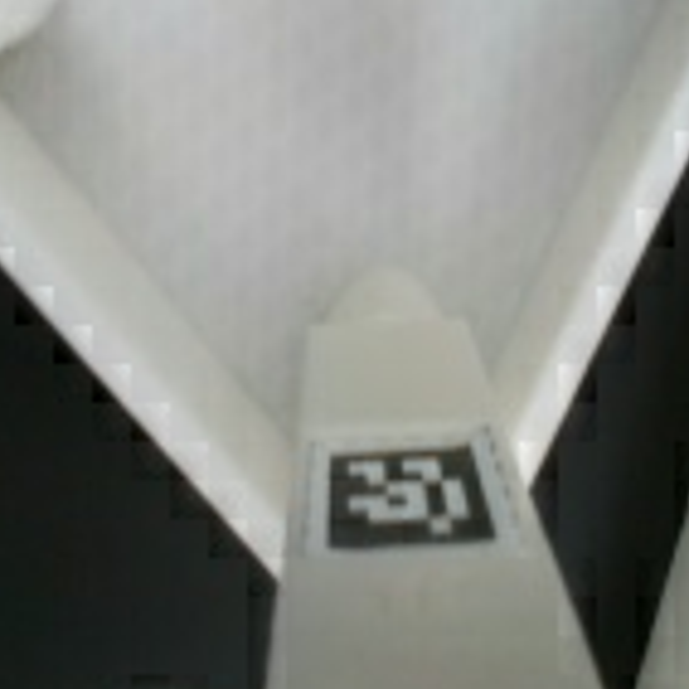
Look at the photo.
What's the distance between pixel 681,351 and pixel 400,2 in centimeters? Digits only.

8.0

For this image, determine the depth of pixel 94,667. I need it in centimeters. Digits only.

19.4

Give me the depth of pixel 7,308. I need it in centimeters. Digits only.

18.1

Let me know the depth of pixel 249,75. I need it in centimeters. Digits only.

17.1

Tell me the distance from the viewpoint to pixel 681,351. I need it in centimeters. Digits only.

17.8

Tell me the distance from the viewpoint to pixel 686,269. I need it in centimeters. Digits only.

17.5

